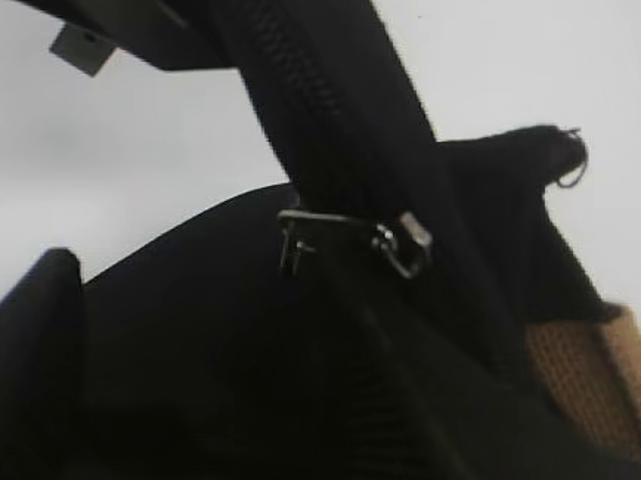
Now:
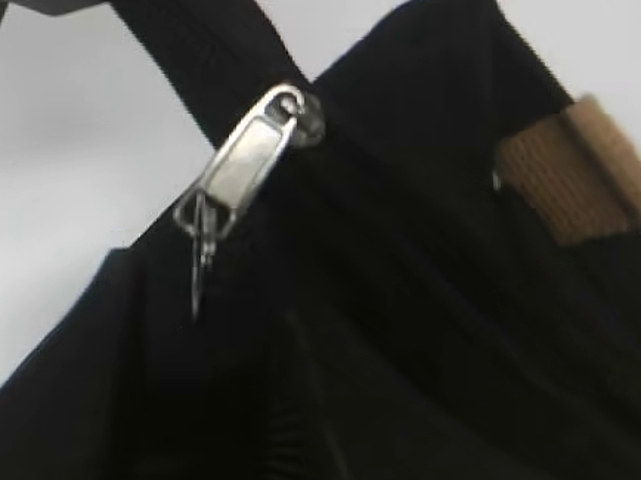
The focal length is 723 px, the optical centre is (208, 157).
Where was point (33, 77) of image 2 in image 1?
[10, 87]
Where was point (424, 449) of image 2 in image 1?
on the gripper
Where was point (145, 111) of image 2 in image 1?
[122, 143]
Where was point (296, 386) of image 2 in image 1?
on the gripper
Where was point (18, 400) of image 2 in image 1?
on the gripper
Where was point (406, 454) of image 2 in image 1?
on the gripper
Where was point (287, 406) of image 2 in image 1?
on the gripper
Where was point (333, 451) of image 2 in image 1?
on the gripper
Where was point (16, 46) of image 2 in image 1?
out of view
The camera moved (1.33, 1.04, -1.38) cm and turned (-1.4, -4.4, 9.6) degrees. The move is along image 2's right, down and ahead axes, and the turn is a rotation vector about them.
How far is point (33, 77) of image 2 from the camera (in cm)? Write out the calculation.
Same point in image 1: (10, 87)
Lens distortion: small
Corrected for the turn = (10, 87) rotated by (1.4, 4.4, -9.6) degrees = (58, 100)
Parallax in x = 58 - 33 = 25 px
Pixels from centre = 58 - 208 = -150 px
Depth = (focal length × move right - pixels from centre × move ahead) / parallax = (723 × 1.33 - (-150) × (-1.38)) / 25 = (961.59 - 207) / 25 = 754.59 / 25 = 30.2 cm
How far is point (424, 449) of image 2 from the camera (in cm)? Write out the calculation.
Same point in image 1: it moves with the camera, so can't triangulate
Depth by eye ≈ 6.7 cm
